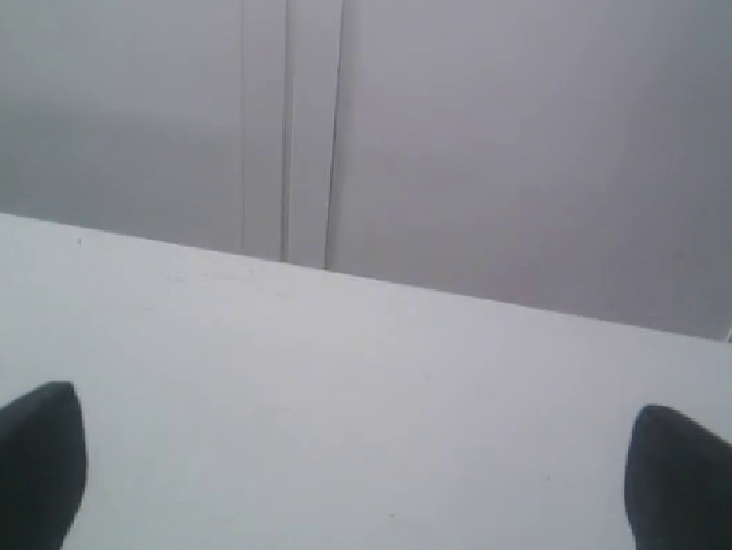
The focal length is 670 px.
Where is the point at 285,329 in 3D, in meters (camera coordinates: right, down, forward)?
(-0.047, 0.032, 0.399)

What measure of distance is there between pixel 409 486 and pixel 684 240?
66.7cm

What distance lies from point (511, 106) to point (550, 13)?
0.109 metres

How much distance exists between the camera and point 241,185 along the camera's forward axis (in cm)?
93.7

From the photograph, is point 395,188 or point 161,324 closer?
point 161,324

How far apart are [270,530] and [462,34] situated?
0.644 metres

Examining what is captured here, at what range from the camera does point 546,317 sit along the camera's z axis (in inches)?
16.98

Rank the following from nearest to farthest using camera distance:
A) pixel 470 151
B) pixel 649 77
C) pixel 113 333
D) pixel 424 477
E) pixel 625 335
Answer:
pixel 424 477
pixel 113 333
pixel 625 335
pixel 649 77
pixel 470 151

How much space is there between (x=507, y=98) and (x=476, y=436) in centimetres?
55.9

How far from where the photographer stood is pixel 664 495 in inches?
4.29

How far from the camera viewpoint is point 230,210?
0.957 meters

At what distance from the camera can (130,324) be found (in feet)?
1.286

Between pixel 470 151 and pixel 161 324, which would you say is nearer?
pixel 161 324

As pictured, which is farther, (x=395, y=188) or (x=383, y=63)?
(x=395, y=188)

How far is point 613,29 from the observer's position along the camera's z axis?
0.745 meters

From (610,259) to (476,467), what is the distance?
621mm

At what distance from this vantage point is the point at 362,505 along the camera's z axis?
0.980ft

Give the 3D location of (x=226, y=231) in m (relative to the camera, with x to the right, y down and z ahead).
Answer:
(-0.201, -0.063, 0.973)

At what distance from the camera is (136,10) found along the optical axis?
850 millimetres

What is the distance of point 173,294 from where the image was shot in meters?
0.420

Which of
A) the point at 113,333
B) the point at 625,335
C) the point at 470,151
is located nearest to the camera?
the point at 113,333

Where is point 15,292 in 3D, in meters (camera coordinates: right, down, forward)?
(-0.210, 0.011, 0.408)

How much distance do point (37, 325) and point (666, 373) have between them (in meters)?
0.360
